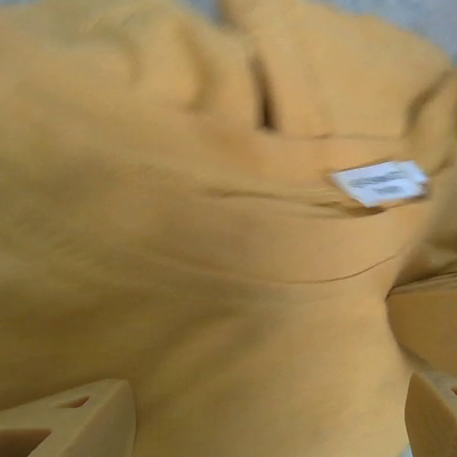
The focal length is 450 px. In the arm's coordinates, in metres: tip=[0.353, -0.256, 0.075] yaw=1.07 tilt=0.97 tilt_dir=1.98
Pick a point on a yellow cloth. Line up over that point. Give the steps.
Yellow cloth: pixel (123, 211)
Where the gripper would land: (173, 383)
Gap right in the image ≈ -0.021 m
Gap up in the image ≈ 0.043 m
Image right, in the arm's axes = (cos(yaw), sin(yaw)) = (cos(1.07), sin(1.07)) = (0.480, 0.877)
Image up, in the arm's axes = (-sin(yaw), cos(yaw)) = (-0.877, 0.480)
Move = gap right · image right + gap up · image up = -0.021 · (0.480, 0.877) + 0.043 · (-0.877, 0.480) = (-0.048, 0.002) m
New position = tip + move = (0.353, -0.256) + (-0.048, 0.002) = (0.305, -0.254) m
Distance to move = √((-0.048)² + 0.002²) = 0.048 m
Lined up before the move (within 0.02 m)? 0.048 ≥ 0.02, so no
